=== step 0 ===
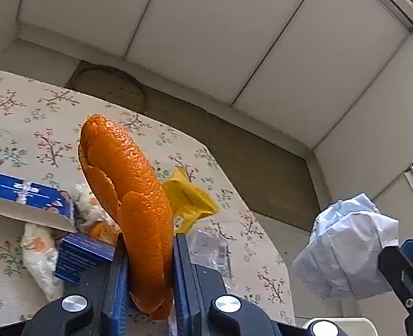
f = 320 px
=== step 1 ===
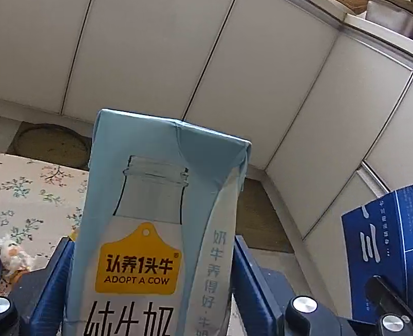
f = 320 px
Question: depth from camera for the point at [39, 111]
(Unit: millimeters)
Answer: Approximately 964 millimetres

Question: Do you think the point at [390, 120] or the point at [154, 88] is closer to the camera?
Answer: The point at [390, 120]

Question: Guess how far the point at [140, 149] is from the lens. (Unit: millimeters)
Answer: Approximately 92 millimetres

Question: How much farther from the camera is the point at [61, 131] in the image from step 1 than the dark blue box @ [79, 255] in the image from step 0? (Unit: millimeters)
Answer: 782 millimetres

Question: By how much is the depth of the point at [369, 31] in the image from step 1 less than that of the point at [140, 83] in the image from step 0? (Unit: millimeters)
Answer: 230 millimetres

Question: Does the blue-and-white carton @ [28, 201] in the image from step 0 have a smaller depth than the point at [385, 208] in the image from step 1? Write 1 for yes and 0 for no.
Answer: 0

